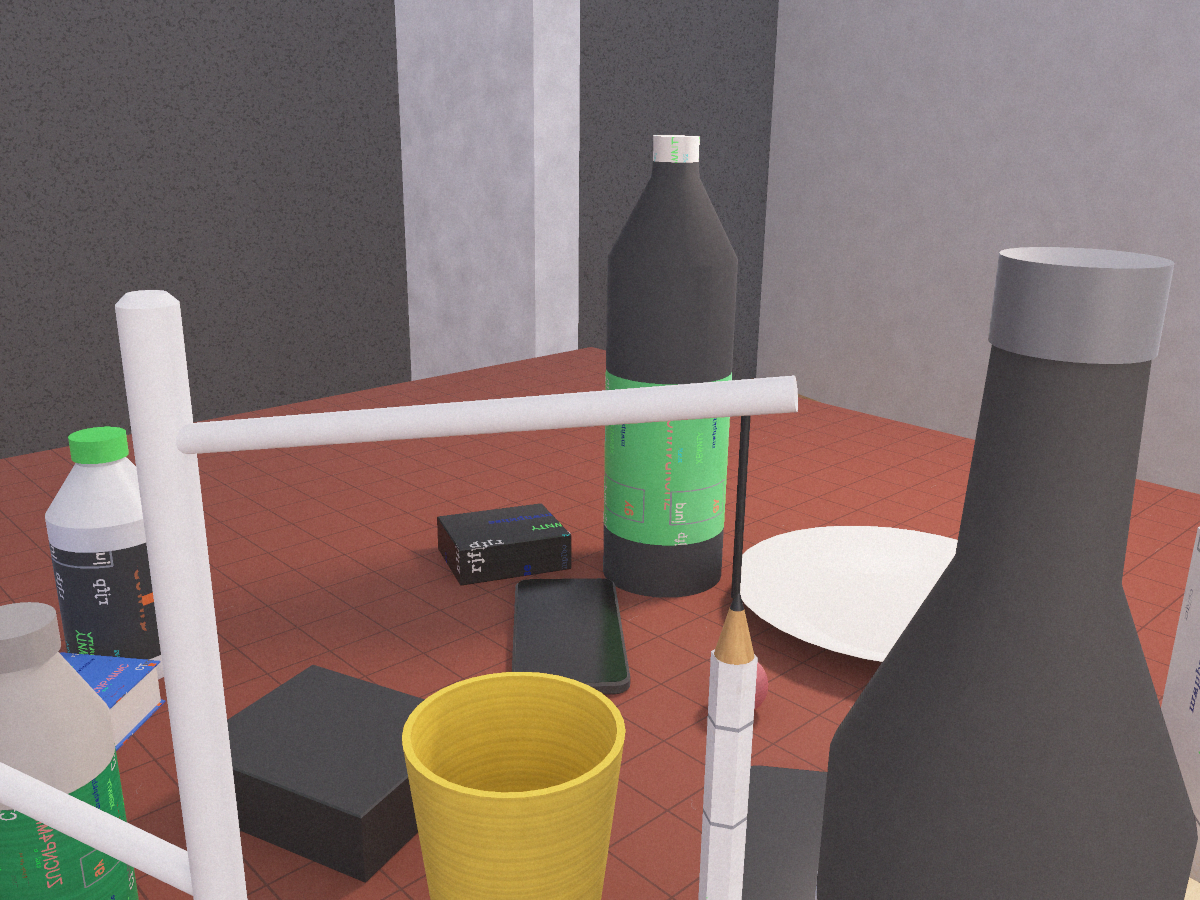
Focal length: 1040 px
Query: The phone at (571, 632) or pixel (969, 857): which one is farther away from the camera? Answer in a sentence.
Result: Seen from the camera, of the phone at (571, 632) and pixel (969, 857) the further one is the phone at (571, 632).
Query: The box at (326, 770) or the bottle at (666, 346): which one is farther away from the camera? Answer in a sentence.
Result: Seen from the camera, of the box at (326, 770) and the bottle at (666, 346) the further one is the bottle.
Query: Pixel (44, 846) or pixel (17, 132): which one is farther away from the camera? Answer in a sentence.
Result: Seen from the camera, of pixel (44, 846) and pixel (17, 132) the further one is pixel (17, 132).
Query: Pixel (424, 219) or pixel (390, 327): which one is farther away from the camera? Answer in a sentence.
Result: Seen from the camera, of pixel (424, 219) and pixel (390, 327) the further one is pixel (390, 327).
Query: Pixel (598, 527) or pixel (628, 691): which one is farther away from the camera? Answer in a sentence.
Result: Seen from the camera, of pixel (598, 527) and pixel (628, 691) the further one is pixel (598, 527).
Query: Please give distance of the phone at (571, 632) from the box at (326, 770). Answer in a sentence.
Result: Measured in 3D, the distance from the phone at (571, 632) to the box at (326, 770) is 8.6 inches.
